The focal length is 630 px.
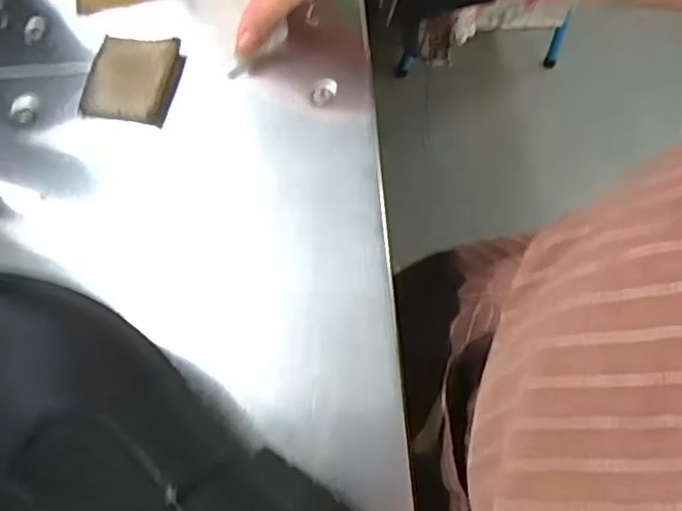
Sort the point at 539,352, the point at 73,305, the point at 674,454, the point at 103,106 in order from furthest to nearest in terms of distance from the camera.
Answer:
the point at 103,106
the point at 73,305
the point at 539,352
the point at 674,454

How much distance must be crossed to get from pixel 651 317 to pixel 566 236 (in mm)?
77

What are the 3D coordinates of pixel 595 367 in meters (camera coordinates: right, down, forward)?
(0.073, 0.032, 0.180)

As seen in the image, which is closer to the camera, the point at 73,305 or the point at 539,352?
the point at 539,352

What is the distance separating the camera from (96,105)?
1.248ft

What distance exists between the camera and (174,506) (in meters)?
0.223

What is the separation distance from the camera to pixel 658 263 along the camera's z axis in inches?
6.79

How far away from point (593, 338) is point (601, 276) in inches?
0.74

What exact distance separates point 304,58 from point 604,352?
0.321 m

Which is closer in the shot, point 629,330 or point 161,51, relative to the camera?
point 629,330

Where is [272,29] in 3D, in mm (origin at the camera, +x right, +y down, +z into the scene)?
(-41, -137, 380)

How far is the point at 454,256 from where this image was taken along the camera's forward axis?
1.657 ft

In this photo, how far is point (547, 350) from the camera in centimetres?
19.4

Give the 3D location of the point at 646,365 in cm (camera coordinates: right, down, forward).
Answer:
(8.2, 3.0, 16.9)

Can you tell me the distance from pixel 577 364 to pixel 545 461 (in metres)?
0.032

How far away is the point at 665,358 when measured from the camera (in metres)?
0.165

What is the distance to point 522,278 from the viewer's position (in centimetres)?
26.0

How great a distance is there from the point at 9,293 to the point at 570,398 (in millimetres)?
240

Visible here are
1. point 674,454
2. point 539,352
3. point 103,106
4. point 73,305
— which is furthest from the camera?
point 103,106

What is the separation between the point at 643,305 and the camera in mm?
173

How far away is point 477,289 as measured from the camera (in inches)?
18.23

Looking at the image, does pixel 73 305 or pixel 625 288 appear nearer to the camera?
pixel 625 288
